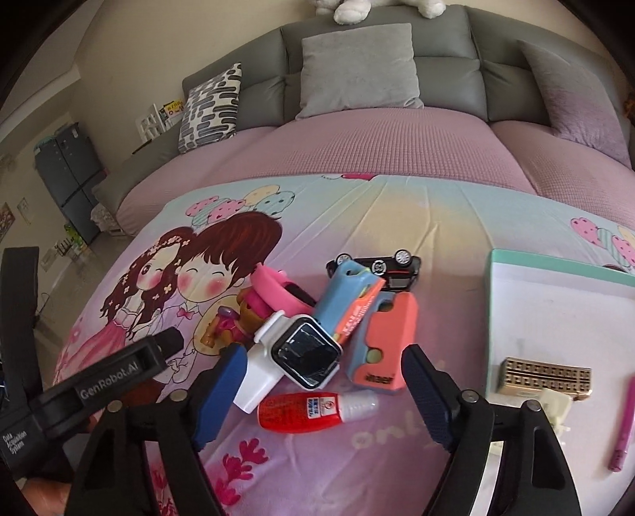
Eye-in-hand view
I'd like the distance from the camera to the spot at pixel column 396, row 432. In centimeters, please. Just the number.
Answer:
12.6
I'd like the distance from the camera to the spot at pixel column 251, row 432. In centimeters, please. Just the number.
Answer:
14.4
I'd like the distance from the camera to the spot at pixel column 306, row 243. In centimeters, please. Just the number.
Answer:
25.0
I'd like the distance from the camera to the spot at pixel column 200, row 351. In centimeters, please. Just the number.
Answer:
20.1
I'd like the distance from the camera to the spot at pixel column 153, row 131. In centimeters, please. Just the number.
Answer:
126.6
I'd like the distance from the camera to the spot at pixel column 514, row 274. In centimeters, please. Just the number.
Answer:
15.4
